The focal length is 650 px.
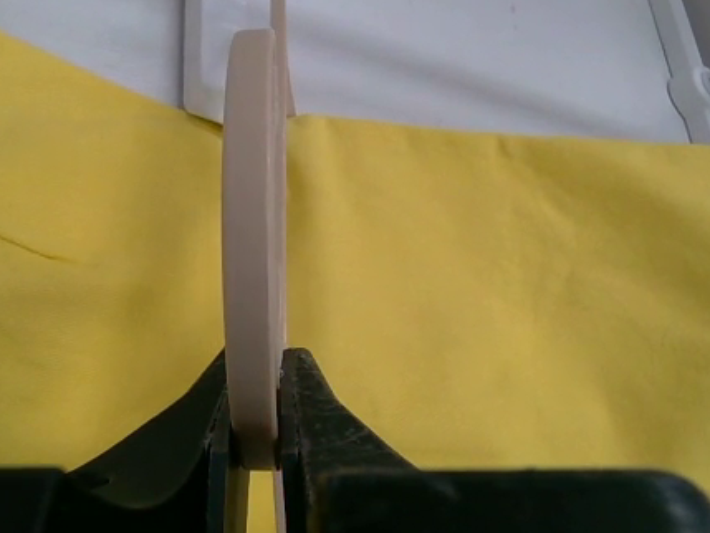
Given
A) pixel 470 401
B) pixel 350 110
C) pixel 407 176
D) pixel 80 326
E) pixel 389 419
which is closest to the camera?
pixel 80 326

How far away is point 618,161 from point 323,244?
17.0cm

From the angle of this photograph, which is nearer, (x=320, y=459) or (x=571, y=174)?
(x=320, y=459)

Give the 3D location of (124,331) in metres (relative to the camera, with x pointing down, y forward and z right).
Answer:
(0.026, 0.248, -0.091)

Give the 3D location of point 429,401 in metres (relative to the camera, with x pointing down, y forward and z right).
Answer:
(0.059, 0.286, 0.032)

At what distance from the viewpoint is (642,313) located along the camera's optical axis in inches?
13.52

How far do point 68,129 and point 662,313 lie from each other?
302 millimetres

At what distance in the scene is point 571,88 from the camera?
574 millimetres

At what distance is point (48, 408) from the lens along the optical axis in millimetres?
218

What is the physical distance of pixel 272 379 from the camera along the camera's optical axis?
9.5 centimetres

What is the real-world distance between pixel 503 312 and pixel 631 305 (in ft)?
0.215

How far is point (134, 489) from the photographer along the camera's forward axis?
6.8 cm

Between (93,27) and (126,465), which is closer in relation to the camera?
(126,465)

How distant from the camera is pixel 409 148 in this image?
1.138 feet

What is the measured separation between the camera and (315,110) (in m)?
0.390

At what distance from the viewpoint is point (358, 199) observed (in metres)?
0.317

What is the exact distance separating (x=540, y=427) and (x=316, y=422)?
25.3cm
